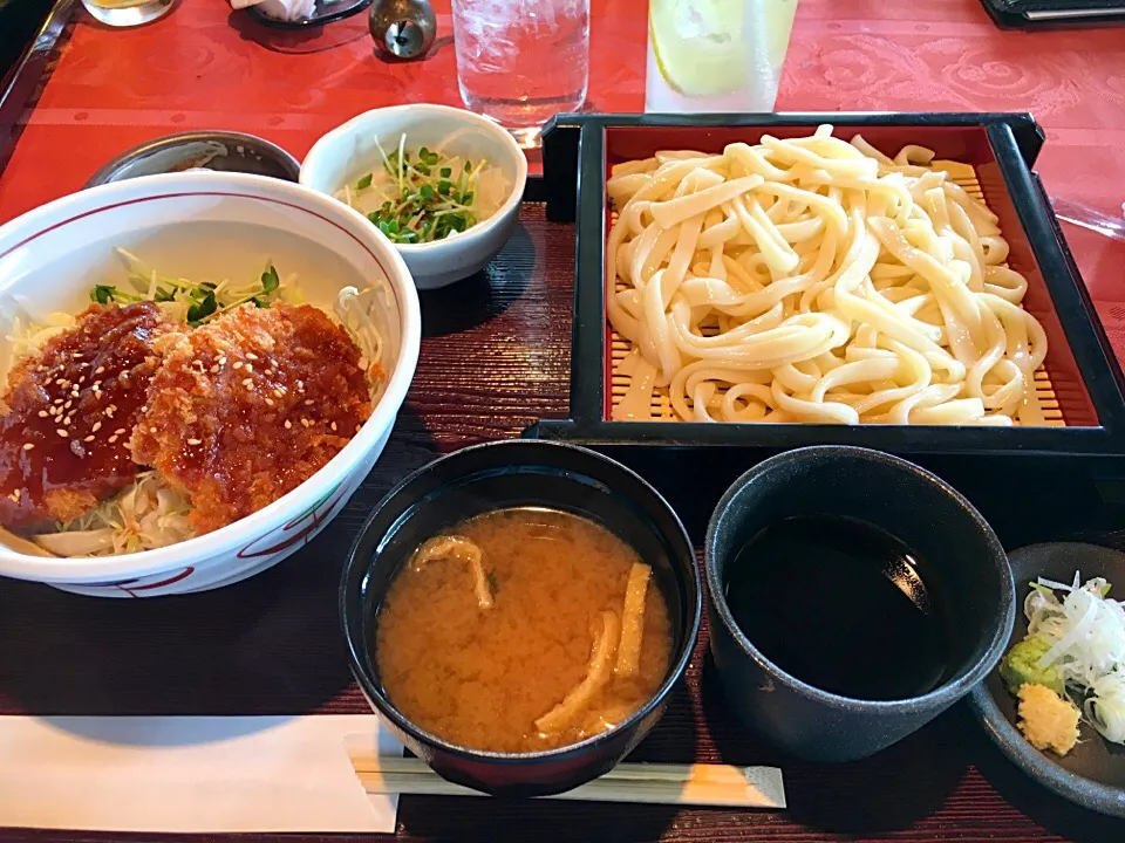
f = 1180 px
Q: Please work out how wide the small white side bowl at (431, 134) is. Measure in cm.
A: It's about 9 centimeters across.
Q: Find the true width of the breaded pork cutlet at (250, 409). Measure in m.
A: It's about 0.08 meters across.
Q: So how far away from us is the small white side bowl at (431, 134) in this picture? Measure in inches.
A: It's about 22 inches away.
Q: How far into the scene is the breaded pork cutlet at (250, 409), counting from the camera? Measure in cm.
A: 42 centimeters from the camera.
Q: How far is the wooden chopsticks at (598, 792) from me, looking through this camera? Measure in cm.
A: Close to 38 centimeters.
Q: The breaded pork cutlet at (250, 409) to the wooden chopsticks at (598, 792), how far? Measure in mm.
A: About 179 millimeters.
